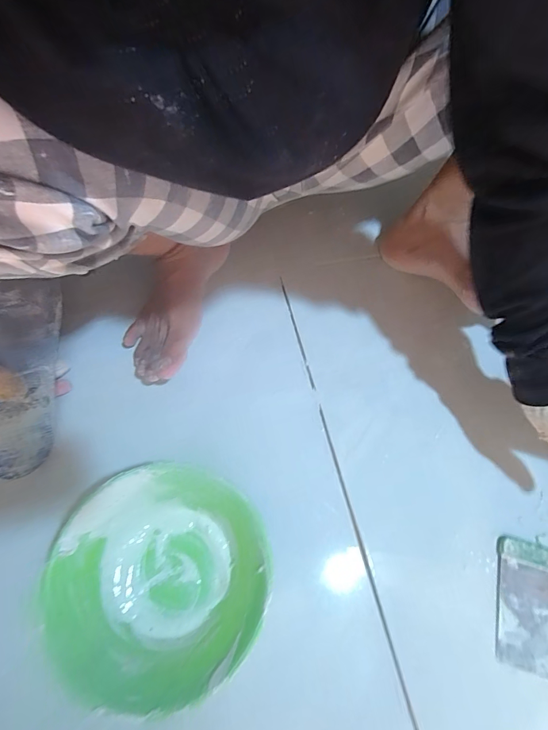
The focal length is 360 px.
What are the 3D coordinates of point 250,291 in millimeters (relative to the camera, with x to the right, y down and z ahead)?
(-30, -95, 469)

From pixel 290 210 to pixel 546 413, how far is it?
0.411 meters

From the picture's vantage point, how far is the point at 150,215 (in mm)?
260

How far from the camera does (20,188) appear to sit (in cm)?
16.9

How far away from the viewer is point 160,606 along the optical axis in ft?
1.044

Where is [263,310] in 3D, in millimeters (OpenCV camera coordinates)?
(-13, -69, 462)

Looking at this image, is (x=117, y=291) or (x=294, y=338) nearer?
(x=294, y=338)

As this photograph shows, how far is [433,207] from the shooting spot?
0.429 m

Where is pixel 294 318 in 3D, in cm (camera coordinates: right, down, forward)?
(2.7, -5.9, 46.5)

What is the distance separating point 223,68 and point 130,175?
0.091m

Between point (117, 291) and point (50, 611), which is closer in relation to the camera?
point (50, 611)

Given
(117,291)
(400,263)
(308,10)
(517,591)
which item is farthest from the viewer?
(117,291)

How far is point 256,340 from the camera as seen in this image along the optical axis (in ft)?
1.475

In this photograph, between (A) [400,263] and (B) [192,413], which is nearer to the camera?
(B) [192,413]

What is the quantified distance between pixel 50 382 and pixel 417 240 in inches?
17.91

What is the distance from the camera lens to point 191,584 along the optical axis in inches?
12.89

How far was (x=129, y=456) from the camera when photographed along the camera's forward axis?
38.6 centimetres

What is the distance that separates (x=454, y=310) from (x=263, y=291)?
250 millimetres

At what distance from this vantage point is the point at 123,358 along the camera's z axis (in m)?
0.422

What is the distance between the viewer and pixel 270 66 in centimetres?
15.2

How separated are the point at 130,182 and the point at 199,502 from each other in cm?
27.0

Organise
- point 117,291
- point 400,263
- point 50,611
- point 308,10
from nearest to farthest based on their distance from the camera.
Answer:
point 308,10
point 50,611
point 400,263
point 117,291

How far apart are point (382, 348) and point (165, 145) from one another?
1.165 feet
